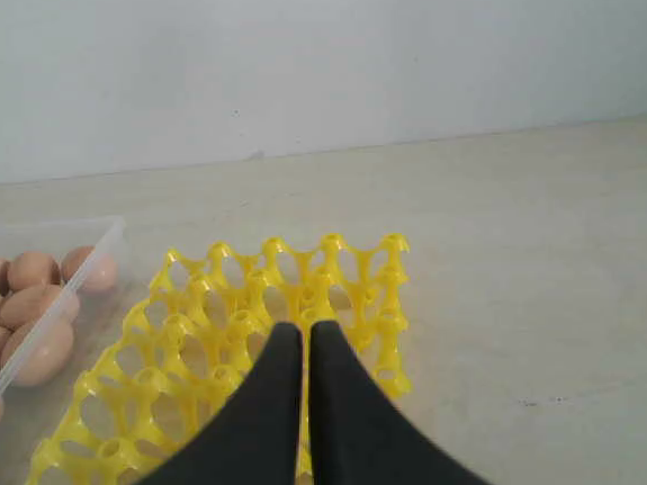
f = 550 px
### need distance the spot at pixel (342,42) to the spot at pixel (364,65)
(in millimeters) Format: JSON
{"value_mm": 37}

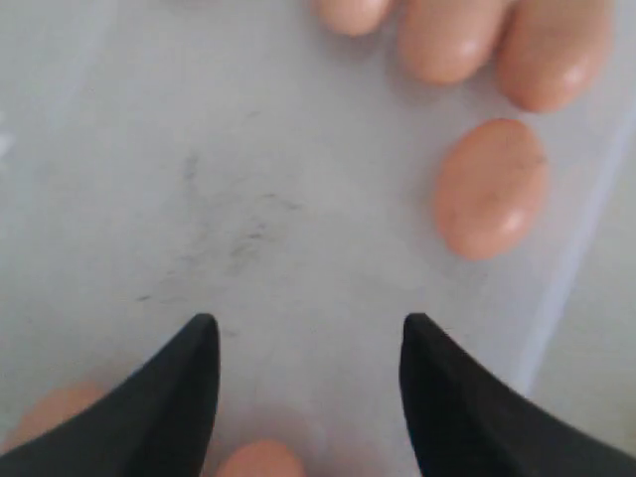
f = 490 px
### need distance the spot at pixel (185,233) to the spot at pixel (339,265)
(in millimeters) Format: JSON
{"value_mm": 75}

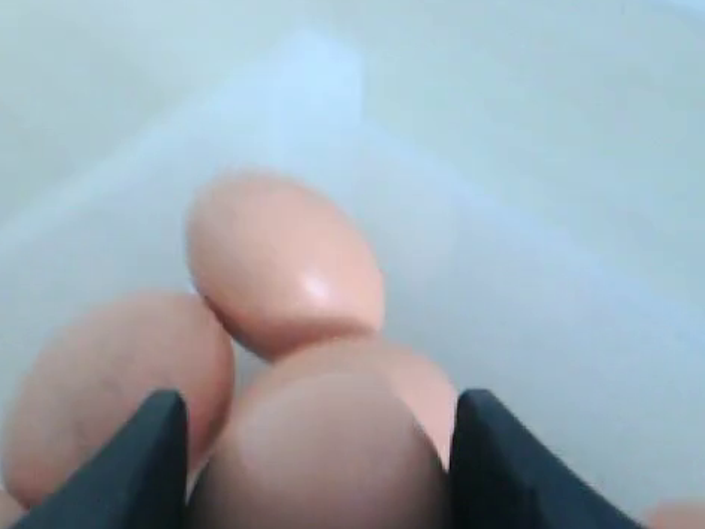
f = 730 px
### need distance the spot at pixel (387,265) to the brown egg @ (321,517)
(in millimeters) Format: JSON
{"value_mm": 165}

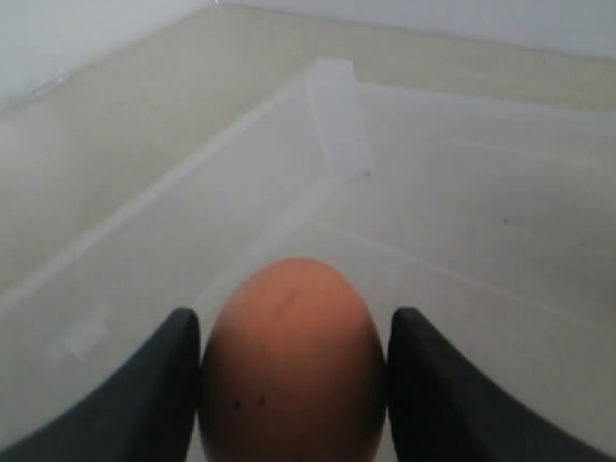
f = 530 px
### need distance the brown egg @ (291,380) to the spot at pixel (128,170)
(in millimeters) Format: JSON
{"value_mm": 322}

